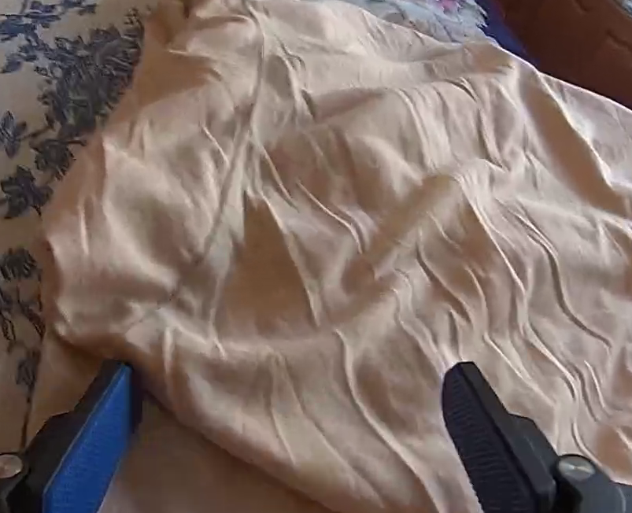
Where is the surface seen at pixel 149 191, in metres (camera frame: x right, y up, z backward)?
(-0.045, 0.017, -0.125)

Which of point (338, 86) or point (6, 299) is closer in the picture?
point (6, 299)

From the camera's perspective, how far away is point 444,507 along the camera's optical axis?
0.346 feet

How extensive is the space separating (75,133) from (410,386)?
139 mm

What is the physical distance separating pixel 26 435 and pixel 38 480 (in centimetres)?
4.2

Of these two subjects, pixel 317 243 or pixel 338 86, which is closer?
pixel 317 243

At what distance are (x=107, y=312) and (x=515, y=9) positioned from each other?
7.093 ft

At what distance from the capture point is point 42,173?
14.2 cm

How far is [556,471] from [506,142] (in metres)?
0.174

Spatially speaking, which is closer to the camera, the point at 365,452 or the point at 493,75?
the point at 365,452

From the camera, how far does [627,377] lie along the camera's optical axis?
0.549ft

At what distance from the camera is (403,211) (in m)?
0.158

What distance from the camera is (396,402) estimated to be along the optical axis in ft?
0.390

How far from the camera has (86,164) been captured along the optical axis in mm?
123

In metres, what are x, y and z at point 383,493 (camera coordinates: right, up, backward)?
(0.017, -0.057, -0.106)

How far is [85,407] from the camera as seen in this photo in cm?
8.7

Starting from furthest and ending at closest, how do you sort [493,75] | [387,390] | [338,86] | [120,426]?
[493,75] → [338,86] → [387,390] → [120,426]

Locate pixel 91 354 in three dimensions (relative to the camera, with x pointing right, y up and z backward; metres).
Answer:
(-0.057, -0.025, -0.113)

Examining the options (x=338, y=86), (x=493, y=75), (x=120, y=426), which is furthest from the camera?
(x=493, y=75)

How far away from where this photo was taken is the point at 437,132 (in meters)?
0.191

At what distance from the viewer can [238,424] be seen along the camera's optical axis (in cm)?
10.9

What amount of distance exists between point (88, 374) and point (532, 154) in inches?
8.29

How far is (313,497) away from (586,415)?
108 mm
